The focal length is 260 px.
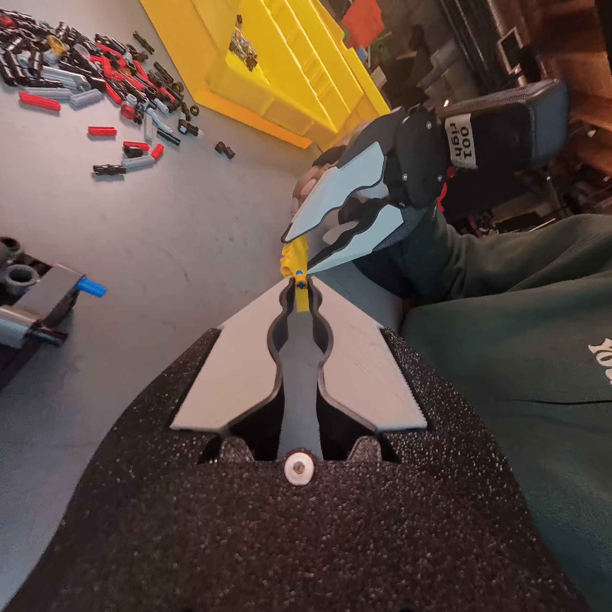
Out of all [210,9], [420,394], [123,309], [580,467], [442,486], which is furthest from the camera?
[210,9]

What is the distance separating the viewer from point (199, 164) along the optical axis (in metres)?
0.211

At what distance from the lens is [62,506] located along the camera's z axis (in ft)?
0.291

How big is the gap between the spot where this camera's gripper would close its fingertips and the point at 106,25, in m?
0.264

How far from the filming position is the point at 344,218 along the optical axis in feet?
0.876

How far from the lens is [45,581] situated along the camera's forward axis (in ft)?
0.135

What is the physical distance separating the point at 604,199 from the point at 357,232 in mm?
6334

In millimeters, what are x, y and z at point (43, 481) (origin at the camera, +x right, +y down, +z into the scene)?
(-90, 60, 88)

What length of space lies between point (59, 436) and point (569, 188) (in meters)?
6.794

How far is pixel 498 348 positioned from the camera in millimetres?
258

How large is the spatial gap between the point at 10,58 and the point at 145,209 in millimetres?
92

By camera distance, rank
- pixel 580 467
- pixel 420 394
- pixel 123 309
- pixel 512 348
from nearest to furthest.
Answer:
pixel 420 394 < pixel 123 309 < pixel 580 467 < pixel 512 348

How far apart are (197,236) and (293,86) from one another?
0.336 m

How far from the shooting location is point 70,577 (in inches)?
1.56

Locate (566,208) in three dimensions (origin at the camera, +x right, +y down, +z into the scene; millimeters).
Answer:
(4392, -1641, 4328)

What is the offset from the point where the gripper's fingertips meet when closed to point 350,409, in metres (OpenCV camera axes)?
(0.012, 0.042, -0.085)

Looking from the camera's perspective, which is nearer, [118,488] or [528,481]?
[118,488]

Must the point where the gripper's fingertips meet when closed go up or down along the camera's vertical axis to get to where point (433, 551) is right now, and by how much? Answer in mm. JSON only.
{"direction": "down", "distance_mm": 54}

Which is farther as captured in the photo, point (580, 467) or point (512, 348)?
point (512, 348)

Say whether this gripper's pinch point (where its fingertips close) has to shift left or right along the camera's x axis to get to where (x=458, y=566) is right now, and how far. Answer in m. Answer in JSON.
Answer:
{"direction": "right", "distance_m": 0.024}

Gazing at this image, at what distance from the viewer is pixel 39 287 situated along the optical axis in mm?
83

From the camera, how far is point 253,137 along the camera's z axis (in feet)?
0.957

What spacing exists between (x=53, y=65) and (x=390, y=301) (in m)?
0.383

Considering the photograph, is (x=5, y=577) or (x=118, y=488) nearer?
(x=118, y=488)

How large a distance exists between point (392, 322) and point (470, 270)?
141mm

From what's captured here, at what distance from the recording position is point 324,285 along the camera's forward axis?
124 millimetres

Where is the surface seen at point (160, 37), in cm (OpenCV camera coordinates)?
(-13.6, -25.1, 24.0)
